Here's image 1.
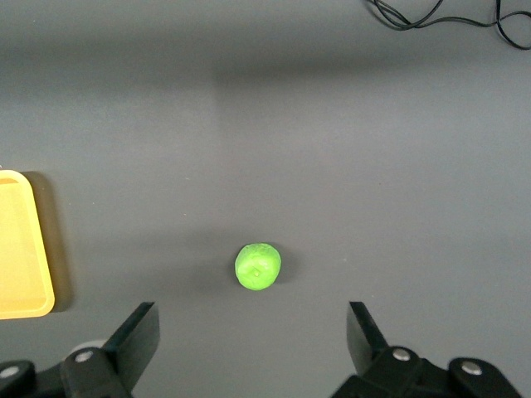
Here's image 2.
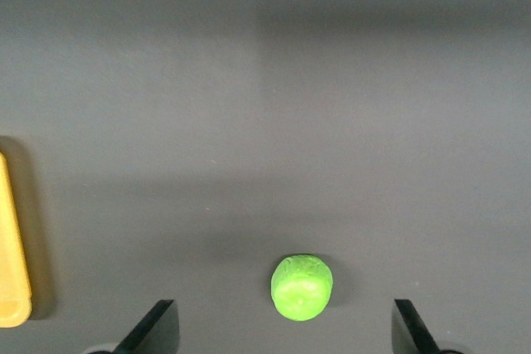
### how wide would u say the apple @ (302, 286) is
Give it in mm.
Approximately 74mm.

